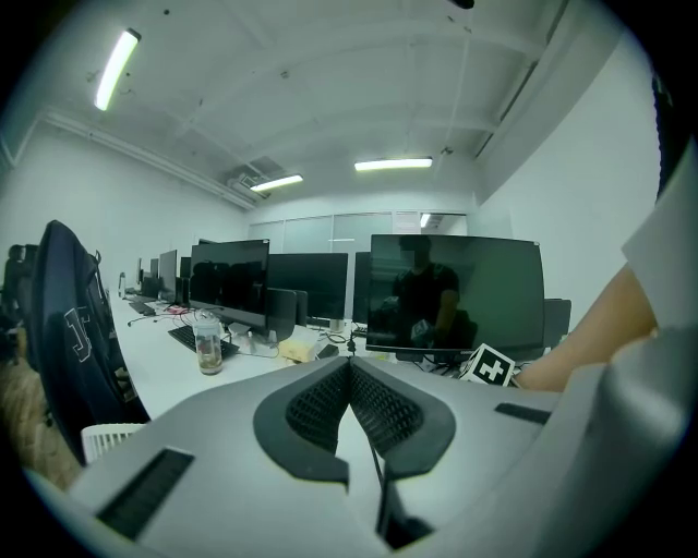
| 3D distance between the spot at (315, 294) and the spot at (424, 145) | 3.41 meters |
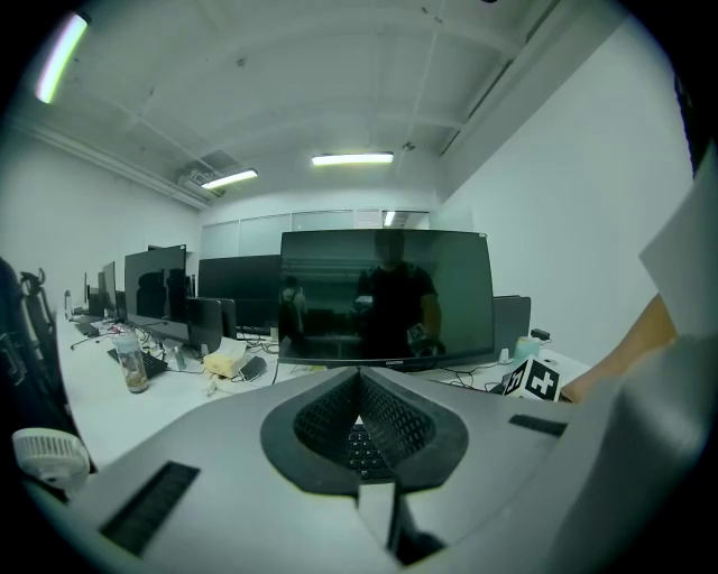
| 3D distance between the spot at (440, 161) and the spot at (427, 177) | 0.56 meters |
